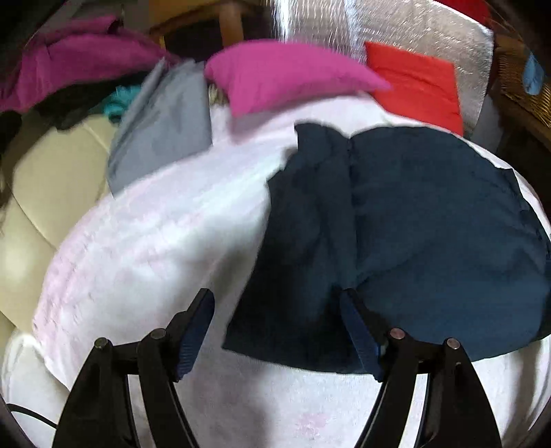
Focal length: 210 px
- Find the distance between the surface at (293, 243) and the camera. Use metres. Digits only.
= 0.153
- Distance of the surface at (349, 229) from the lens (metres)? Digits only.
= 0.156
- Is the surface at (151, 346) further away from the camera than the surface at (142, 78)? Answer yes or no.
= no
